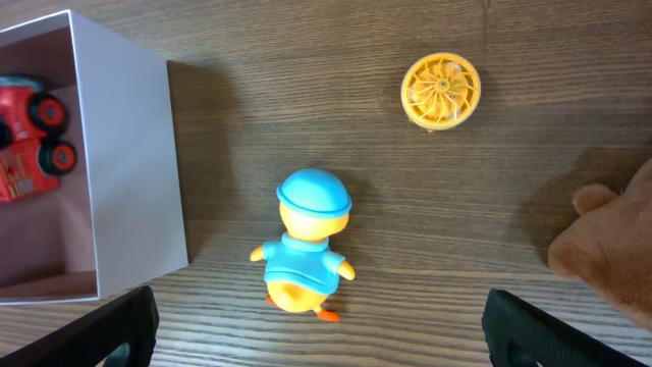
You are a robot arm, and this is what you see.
**What left-right shift would put the TCP in line with the red car seen at 37,157? (Unit: m) No need to be exact. Just the number. Count left as positive.**
0.26

**fingertips—the brown plush toy seen at 601,251 distance? (Unit: m) No need to be exact. Just the number.**
0.17

